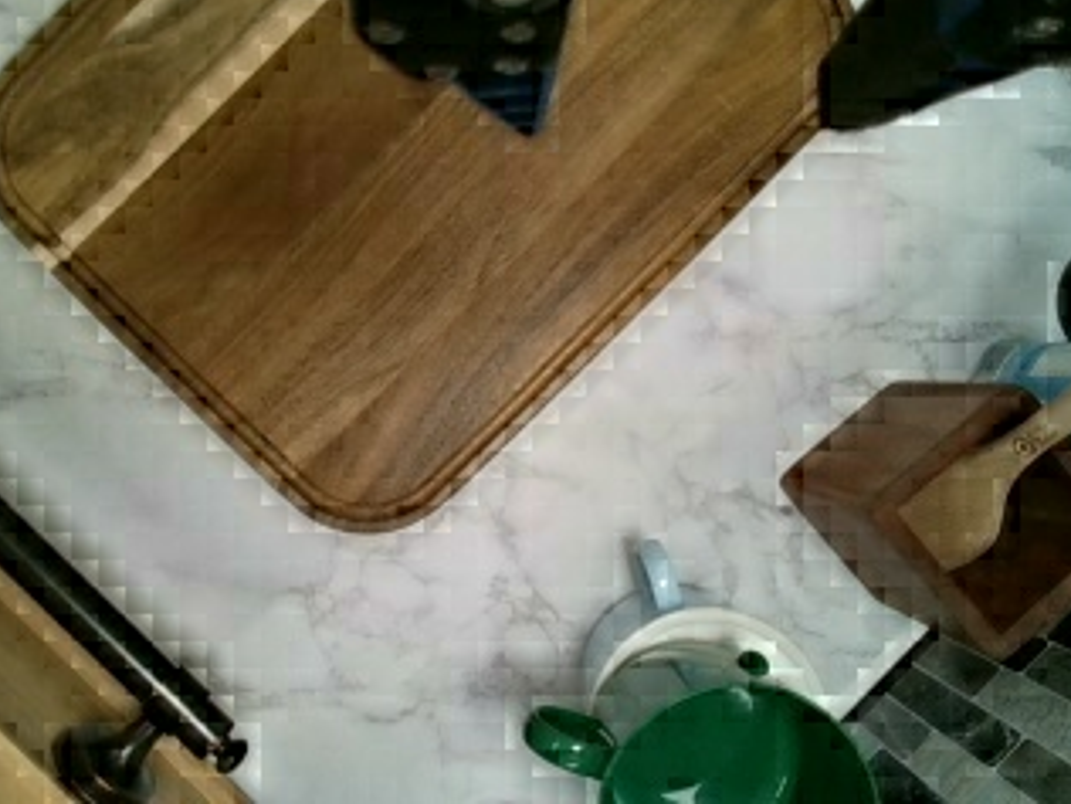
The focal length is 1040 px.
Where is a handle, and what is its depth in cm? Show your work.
Location: (567, 737)
Edge pixels: (525, 725), (612, 754)
Size in pixels = sqrt((612 - 525)^2 + (754 - 725)^2) = 92 px
Real size: about 3.6 cm
Depth = focal length * real size / size in pixels = 1040 * 3.6 / 92 = 40.7 cm
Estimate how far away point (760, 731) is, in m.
0.445
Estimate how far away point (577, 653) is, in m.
0.554
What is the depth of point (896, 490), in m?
0.457
